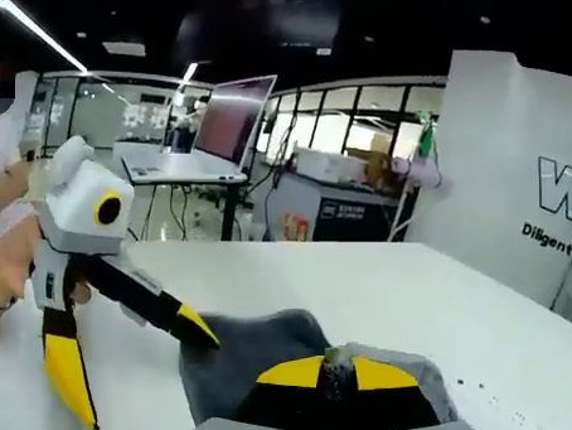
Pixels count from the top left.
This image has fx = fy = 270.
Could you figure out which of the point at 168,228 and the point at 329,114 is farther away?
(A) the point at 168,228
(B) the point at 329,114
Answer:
B
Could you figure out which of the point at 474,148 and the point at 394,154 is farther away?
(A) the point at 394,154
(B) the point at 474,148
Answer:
A
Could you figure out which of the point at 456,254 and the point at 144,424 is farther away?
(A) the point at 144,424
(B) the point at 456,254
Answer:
B
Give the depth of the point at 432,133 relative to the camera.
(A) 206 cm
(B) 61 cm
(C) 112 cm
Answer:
A
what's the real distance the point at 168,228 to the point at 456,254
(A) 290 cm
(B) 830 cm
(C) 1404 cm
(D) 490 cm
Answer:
A
